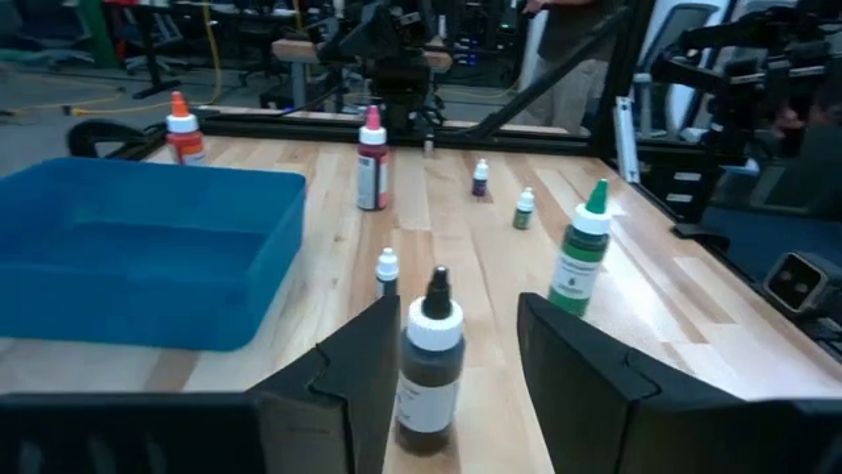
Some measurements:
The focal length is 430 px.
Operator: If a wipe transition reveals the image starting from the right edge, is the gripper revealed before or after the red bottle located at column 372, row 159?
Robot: before
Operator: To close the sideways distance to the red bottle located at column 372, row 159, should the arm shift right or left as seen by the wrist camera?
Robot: left
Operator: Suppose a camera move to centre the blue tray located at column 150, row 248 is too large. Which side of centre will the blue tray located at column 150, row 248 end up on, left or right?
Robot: right
